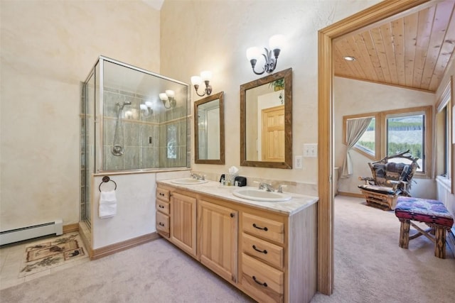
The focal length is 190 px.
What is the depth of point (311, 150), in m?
1.707
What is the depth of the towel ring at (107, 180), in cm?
225.8
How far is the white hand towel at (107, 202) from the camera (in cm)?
222.1
